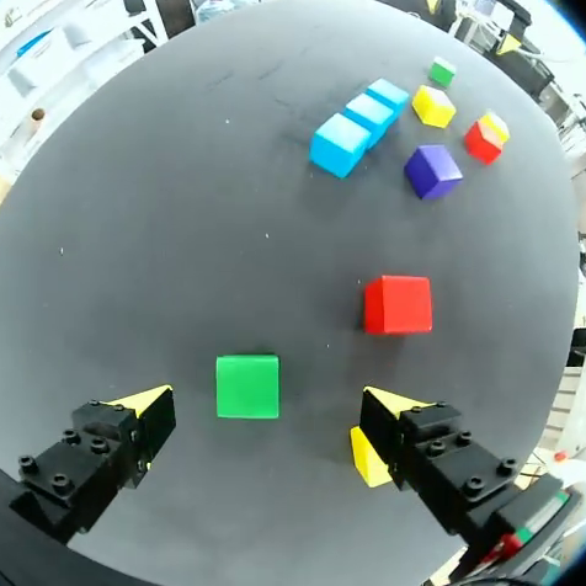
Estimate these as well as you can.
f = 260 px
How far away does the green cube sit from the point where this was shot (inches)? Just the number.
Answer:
5
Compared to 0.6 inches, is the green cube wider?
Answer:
yes
